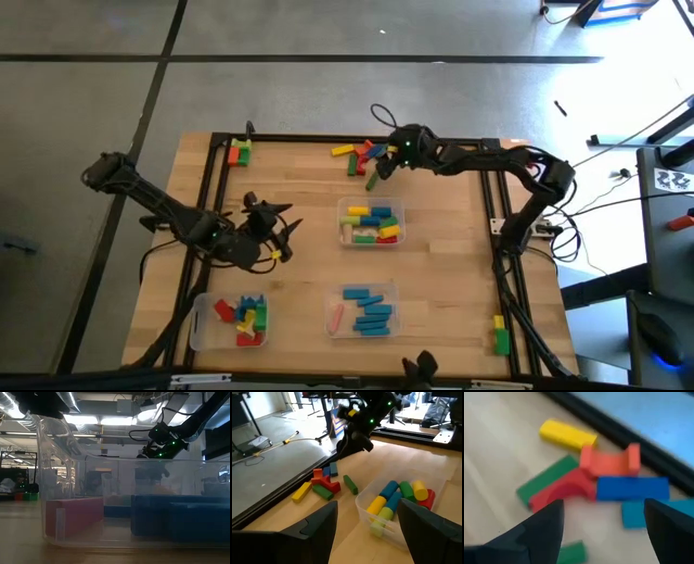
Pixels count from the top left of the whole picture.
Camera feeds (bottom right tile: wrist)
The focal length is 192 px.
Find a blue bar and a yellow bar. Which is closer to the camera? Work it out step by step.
Blue bar: pixel (632, 487), depth ~ 19.8 cm
Yellow bar: pixel (567, 434), depth ~ 24.0 cm
Comparison: 19.8 < 24.0
Closer to the camera: blue bar
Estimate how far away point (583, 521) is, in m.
0.201
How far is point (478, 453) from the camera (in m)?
0.266
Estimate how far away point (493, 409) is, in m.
0.309
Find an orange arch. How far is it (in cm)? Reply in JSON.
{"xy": [611, 461], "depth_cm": 21.4}
